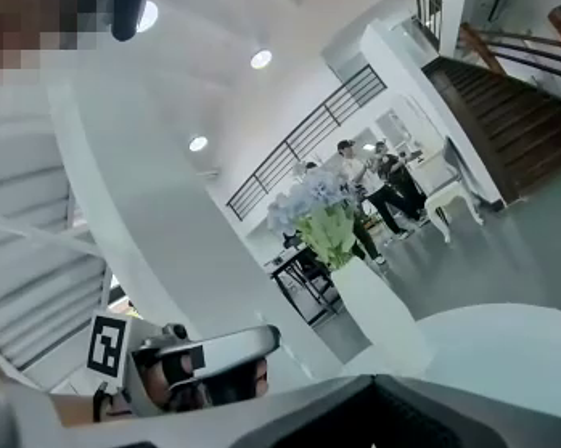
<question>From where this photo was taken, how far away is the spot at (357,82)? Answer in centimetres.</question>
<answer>roughly 473 cm</answer>
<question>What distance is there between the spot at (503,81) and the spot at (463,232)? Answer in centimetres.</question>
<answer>roughly 248 cm</answer>
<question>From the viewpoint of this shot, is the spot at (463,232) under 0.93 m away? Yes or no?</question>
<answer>no</answer>
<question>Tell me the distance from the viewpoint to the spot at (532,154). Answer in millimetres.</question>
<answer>roughly 1427 mm</answer>
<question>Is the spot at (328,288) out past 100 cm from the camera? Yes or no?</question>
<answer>yes</answer>
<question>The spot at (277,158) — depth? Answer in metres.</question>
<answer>roughly 5.82 m</answer>
